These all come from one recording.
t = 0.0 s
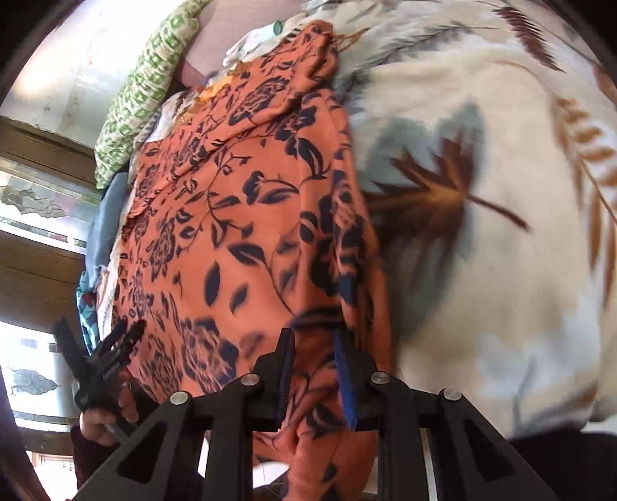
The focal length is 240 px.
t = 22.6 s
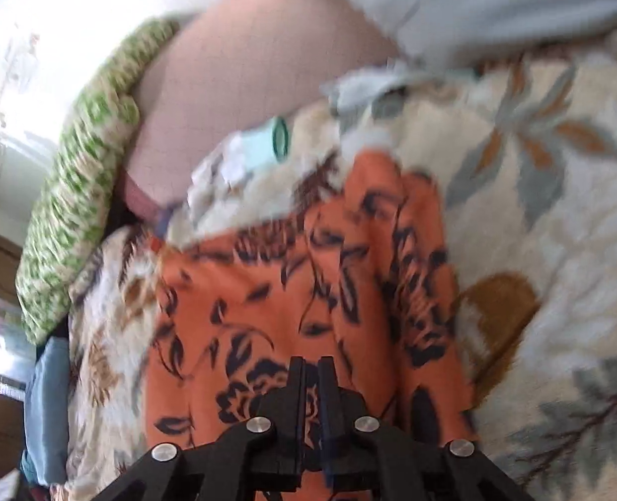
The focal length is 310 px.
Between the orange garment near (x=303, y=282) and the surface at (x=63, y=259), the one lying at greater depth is the surface at (x=63, y=259).
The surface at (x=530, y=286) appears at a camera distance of 0.13m.
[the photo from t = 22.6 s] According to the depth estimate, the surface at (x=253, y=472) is 0.06m from the camera.
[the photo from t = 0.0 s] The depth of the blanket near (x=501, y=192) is 0.09m.
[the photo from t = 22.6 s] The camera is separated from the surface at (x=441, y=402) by 0.10m.
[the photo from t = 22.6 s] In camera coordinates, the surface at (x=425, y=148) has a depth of 0.22m.
